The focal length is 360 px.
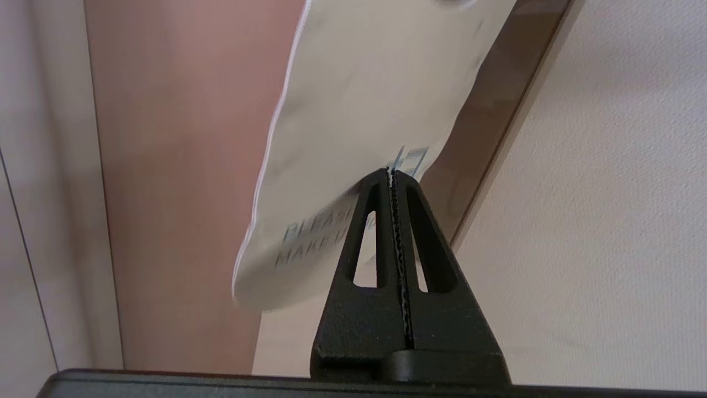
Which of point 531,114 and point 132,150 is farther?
point 132,150

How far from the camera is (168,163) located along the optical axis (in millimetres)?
405

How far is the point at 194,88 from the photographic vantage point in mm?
344

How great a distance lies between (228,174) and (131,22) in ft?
0.596

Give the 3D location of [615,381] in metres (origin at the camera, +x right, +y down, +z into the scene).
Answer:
(0.131, 0.091, 0.176)

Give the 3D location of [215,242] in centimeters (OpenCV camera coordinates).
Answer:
(-16.2, 5.0, 41.2)

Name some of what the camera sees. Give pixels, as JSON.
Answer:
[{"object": "sign", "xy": [359, 100]}]

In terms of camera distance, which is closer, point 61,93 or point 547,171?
point 547,171

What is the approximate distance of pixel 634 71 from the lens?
5.11 inches

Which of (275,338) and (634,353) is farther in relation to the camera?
(275,338)

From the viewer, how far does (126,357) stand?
685 millimetres

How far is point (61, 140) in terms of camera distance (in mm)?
406

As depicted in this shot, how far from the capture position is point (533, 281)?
17.4 cm

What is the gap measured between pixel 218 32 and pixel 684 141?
1.060 feet

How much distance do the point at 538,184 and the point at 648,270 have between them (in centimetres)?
5.8

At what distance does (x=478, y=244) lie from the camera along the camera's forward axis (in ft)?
0.594

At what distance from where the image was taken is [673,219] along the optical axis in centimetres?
14.1

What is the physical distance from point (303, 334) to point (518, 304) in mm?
155
